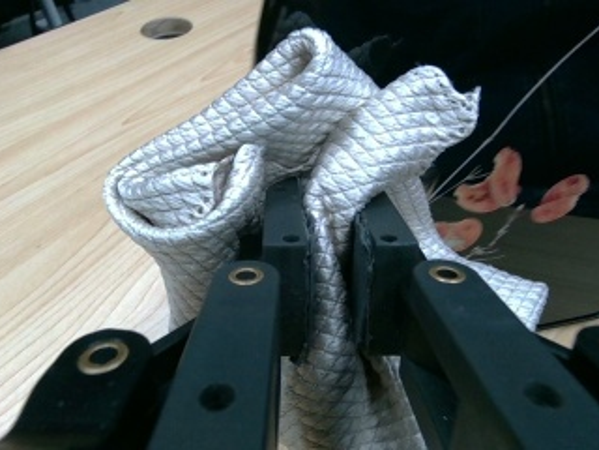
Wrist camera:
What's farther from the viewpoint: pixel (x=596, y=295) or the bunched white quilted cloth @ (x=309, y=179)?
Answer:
Pixel (x=596, y=295)
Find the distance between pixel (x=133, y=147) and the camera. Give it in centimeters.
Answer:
Around 26.7 centimeters
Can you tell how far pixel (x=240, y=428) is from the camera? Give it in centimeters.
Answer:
Around 4.6 centimeters
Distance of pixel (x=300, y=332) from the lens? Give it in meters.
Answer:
Around 0.083 meters
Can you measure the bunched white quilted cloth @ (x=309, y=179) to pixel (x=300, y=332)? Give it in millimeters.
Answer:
Around 38 millimeters
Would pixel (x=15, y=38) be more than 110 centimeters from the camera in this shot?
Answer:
Yep
